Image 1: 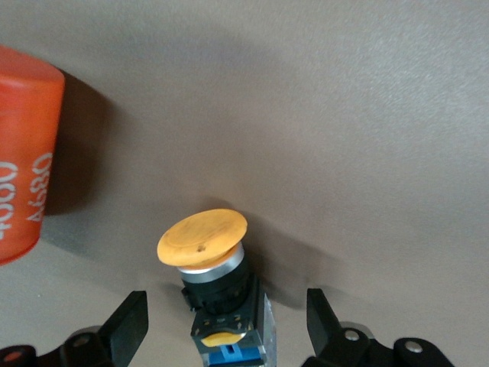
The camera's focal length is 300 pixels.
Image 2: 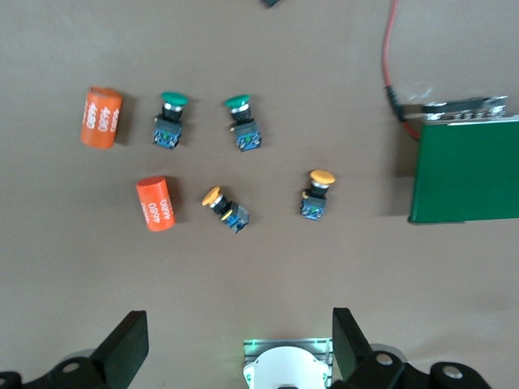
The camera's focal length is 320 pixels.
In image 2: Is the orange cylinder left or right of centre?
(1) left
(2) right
1
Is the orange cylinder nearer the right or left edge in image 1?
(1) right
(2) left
2
